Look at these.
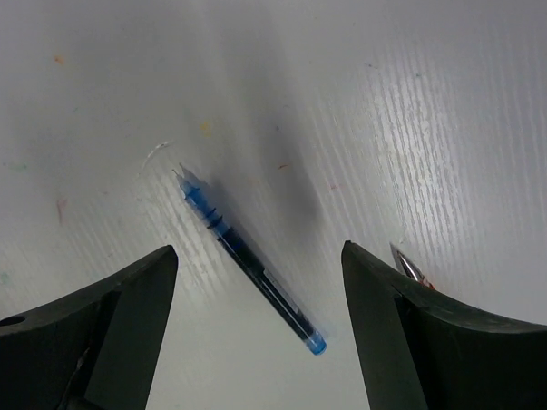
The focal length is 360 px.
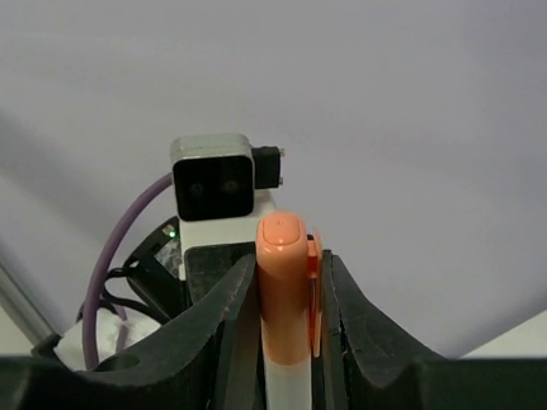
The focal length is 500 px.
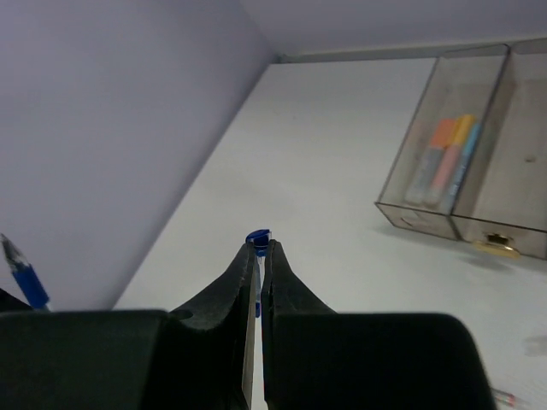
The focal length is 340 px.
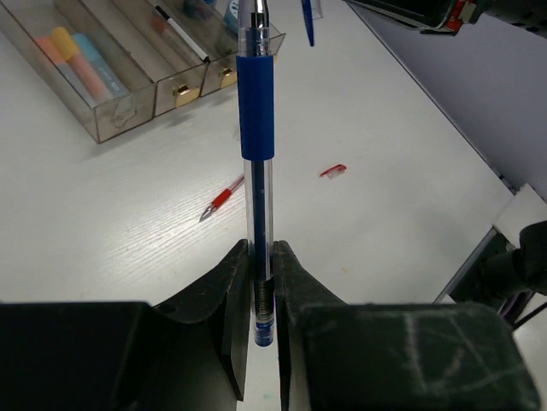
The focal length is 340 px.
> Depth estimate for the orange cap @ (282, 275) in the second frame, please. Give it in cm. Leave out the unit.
13.5
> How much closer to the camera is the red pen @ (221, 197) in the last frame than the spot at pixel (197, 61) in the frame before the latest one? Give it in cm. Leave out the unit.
27.0
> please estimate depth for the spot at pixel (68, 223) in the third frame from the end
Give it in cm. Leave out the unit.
76.5
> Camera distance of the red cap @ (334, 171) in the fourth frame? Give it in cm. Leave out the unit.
52.1
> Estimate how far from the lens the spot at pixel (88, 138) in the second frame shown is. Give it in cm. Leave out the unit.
72.5
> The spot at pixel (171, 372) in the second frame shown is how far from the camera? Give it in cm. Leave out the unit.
6.8
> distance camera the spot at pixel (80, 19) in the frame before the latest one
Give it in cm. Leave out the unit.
54.6
